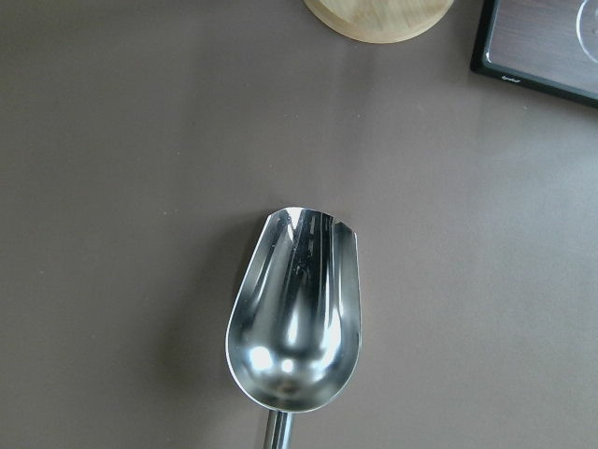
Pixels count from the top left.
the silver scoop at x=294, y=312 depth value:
32.5cm
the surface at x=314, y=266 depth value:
33.1cm
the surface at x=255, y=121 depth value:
34.1cm
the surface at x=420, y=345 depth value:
36.4cm
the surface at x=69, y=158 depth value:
32.4cm
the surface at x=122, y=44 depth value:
32.7cm
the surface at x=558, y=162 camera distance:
37.6cm
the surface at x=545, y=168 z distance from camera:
37.5cm
